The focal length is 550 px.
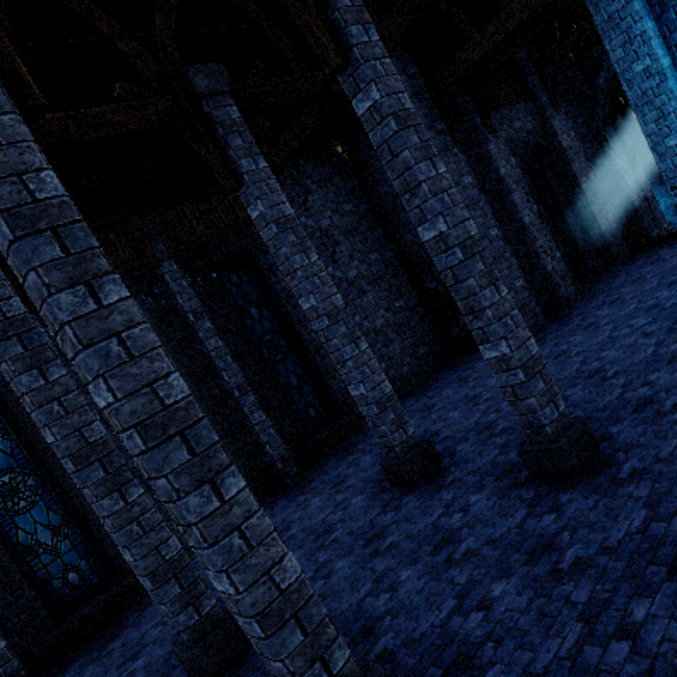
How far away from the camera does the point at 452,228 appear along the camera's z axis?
6.25 m

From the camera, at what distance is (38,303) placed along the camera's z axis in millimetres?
4097

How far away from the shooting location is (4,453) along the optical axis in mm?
10736

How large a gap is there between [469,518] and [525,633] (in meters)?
2.40

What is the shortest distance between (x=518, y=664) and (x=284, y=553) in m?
2.11

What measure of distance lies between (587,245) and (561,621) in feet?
48.3

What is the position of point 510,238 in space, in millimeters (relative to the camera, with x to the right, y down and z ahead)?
(4798, -2739, 14711)

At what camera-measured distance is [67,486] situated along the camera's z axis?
10781mm

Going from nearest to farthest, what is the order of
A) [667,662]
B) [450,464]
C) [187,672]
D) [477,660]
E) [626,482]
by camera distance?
[667,662], [477,660], [626,482], [187,672], [450,464]

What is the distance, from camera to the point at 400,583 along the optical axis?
20.8 feet

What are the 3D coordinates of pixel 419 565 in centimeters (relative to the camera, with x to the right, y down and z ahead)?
(101, 276, 648)

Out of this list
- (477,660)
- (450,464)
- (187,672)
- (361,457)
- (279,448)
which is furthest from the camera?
(279,448)

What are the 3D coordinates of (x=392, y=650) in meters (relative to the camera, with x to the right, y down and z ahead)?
(0.55, 3.09, 5.28)

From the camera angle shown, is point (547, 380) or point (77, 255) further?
point (547, 380)

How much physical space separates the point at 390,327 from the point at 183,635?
10.4 meters

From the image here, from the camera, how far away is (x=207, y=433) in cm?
419

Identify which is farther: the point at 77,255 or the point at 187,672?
the point at 187,672

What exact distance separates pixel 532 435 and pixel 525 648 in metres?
2.82

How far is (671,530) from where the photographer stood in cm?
460

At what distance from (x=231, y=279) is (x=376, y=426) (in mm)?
6529

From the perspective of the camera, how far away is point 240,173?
8.70m

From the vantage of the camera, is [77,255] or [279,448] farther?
[279,448]

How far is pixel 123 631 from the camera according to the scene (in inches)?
390
